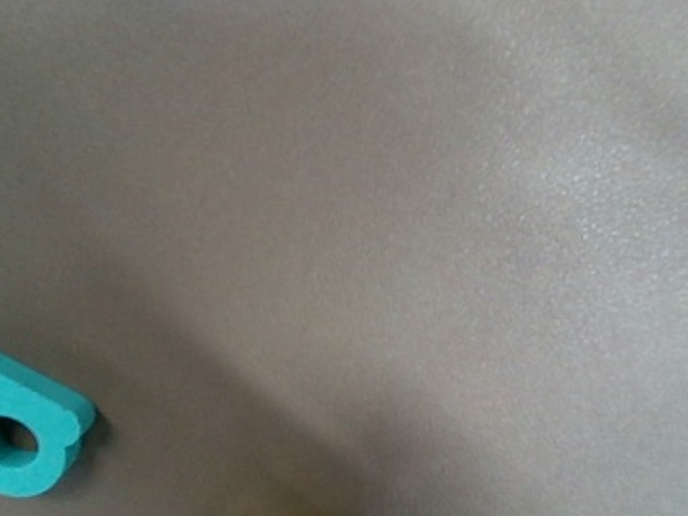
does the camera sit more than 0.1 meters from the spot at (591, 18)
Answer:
yes
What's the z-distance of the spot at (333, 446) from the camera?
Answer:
The depth is 0.147 meters.
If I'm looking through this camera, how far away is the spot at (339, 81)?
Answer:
Depth: 0.133 meters.
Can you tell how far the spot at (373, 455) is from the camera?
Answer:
0.148 meters, roughly.
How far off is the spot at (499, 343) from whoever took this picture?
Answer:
It's 0.143 meters away.
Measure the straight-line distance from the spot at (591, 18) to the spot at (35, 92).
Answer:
They're about 0.098 meters apart.
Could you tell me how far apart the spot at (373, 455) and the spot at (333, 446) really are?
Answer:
approx 0.008 meters
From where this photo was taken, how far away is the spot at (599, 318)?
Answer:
Depth: 0.141 meters.
